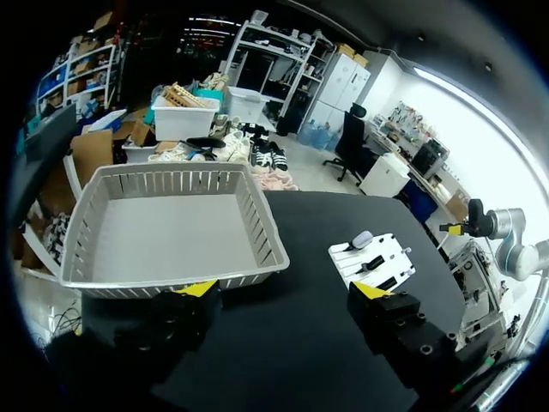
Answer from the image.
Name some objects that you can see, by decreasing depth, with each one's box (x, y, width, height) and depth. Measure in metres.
- water bottle: [298, 119, 19, 26]; 2.893 m
- white refrigerator: [305, 54, 66, 78]; 2.495 m
- black office chair: [323, 112, 54, 74]; 2.316 m
- white storage bin: [227, 87, 42, 36]; 1.155 m
- black and white sneaker: [268, 142, 20, 29]; 0.963 m
- black and white sneaker: [250, 143, 23, 24]; 0.935 m
- white storage bin: [152, 96, 68, 45]; 0.778 m
- white plastic board: [329, 233, 86, 58]; 0.434 m

